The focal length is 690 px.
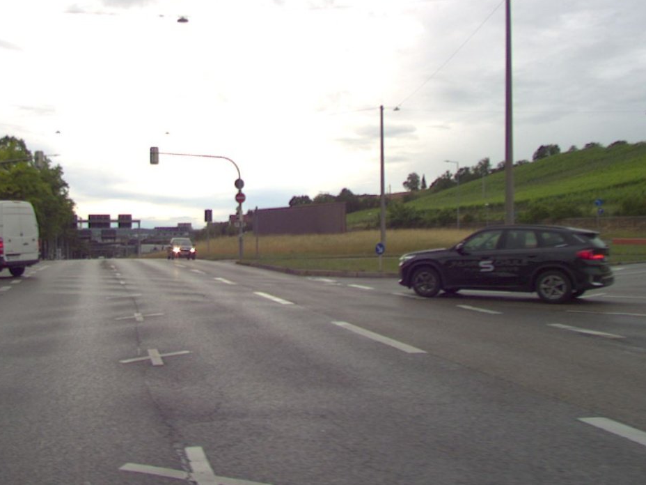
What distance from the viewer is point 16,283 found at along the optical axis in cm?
2026

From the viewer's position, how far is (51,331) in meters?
9.91

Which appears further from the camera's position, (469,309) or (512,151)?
(512,151)

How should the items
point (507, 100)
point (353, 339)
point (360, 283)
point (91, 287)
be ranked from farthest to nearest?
point (507, 100) → point (360, 283) → point (91, 287) → point (353, 339)

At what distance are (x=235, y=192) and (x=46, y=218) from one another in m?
15.8

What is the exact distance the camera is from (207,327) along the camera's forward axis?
1041 centimetres

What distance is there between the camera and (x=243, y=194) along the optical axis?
3805 cm

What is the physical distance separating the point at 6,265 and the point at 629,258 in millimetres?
17824

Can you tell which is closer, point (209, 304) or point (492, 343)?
point (492, 343)

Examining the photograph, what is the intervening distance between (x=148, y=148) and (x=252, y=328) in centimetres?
3015

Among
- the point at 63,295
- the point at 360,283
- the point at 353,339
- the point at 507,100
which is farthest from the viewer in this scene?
the point at 507,100

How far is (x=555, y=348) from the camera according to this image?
937 centimetres

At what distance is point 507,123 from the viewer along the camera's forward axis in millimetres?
32322

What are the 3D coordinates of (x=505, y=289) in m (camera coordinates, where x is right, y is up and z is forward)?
(3.80, -0.97, 15.77)

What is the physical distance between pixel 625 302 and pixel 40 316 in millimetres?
11422

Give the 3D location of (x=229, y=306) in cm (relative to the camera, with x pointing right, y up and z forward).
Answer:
(-185, -123, 1355)

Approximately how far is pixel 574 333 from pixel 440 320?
77.1 inches

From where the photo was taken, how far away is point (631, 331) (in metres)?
11.0

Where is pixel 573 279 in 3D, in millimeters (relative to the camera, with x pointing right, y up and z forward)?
(4946, -720, 15164)

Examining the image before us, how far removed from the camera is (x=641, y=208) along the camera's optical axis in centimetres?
7915

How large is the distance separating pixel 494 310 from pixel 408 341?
15.4ft

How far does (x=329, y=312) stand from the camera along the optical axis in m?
12.9

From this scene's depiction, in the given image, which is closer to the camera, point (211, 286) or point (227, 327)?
point (227, 327)
